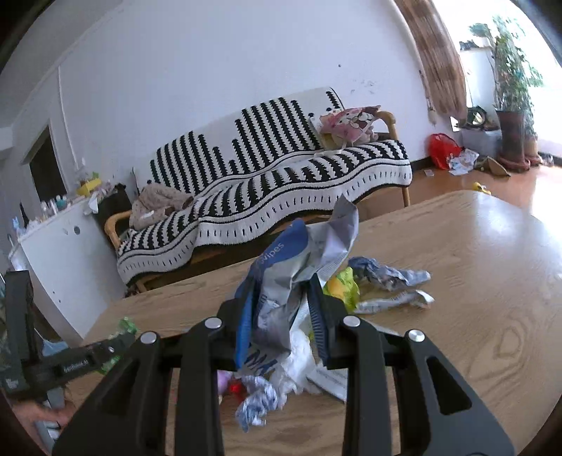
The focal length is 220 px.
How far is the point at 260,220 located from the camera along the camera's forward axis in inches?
36.16

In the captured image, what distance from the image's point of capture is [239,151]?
4.394ft

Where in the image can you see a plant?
(509,105)

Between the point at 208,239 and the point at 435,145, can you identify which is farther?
the point at 435,145

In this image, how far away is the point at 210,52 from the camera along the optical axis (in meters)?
1.188

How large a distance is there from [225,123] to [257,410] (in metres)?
1.541

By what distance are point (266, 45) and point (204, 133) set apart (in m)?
0.891

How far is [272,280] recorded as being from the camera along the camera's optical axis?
0.105 meters

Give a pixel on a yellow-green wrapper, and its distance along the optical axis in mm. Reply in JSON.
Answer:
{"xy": [342, 286], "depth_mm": 255}

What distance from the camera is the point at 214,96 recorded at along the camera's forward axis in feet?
4.380

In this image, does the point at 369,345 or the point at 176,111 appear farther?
the point at 176,111

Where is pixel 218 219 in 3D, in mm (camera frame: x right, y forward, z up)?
(-275, 906, 44)

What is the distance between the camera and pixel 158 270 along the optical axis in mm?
942

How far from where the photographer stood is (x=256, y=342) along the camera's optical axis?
0.337 feet

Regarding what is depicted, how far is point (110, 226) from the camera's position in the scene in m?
0.936

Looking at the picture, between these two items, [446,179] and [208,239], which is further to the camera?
[446,179]

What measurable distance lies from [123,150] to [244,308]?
6.377 ft

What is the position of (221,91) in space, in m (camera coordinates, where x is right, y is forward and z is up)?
(-0.459, 1.326, 1.044)

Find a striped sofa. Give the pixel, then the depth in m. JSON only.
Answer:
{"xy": [281, 182], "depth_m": 0.932}

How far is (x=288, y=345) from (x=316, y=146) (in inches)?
55.31
